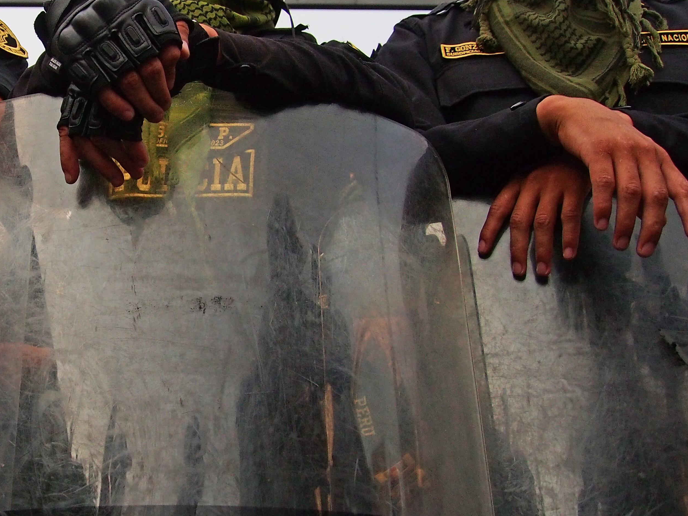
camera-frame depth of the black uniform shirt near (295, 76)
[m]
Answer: About 1.657 meters
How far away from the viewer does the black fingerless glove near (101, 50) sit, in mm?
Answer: About 1624 millimeters
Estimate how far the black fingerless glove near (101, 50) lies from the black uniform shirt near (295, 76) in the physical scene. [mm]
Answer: About 217 millimeters
